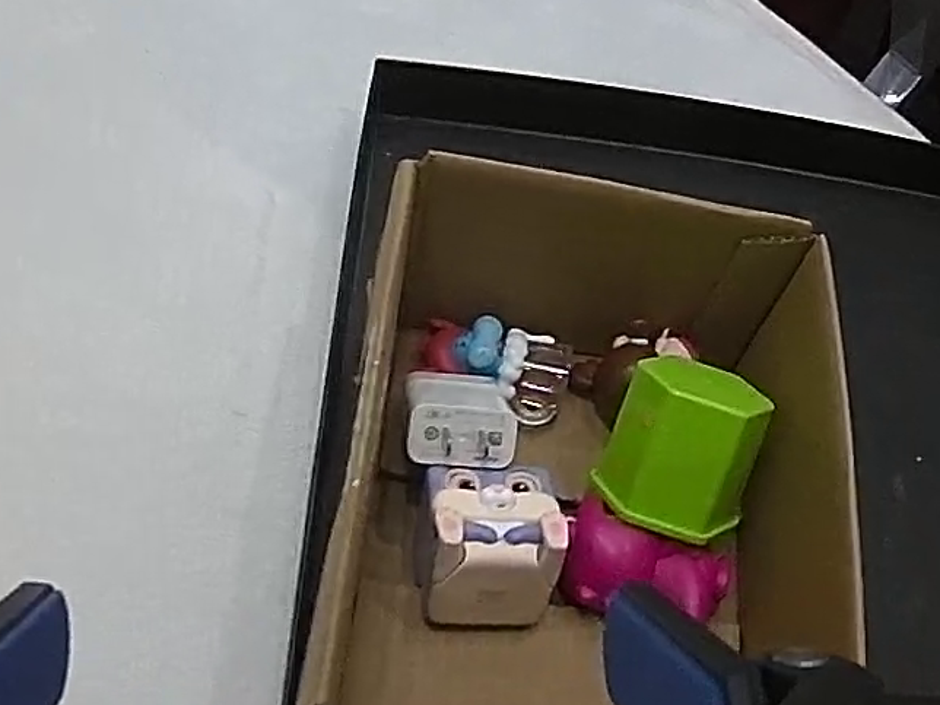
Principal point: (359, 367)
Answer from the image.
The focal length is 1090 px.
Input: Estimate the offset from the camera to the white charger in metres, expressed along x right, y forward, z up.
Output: (0.038, 0.345, -0.029)
